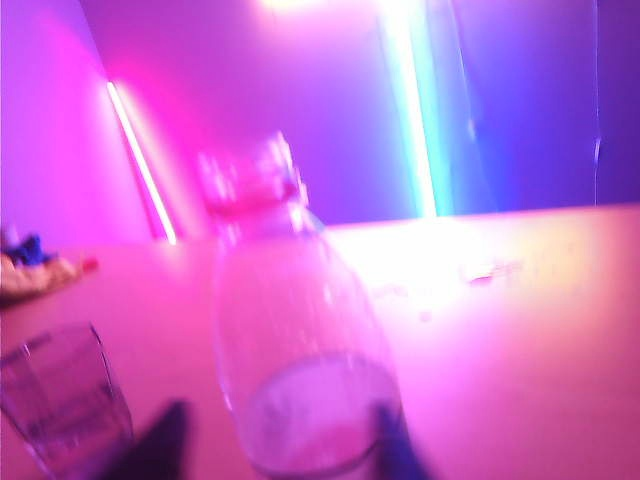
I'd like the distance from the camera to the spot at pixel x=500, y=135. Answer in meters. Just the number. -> 1.653
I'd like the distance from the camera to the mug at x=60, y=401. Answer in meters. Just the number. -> 0.328
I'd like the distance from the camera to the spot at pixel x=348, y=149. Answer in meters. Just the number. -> 1.943
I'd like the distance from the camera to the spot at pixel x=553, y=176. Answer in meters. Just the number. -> 1.628
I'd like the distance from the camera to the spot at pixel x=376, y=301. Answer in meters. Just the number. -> 0.512
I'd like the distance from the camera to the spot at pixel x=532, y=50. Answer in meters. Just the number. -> 1.508
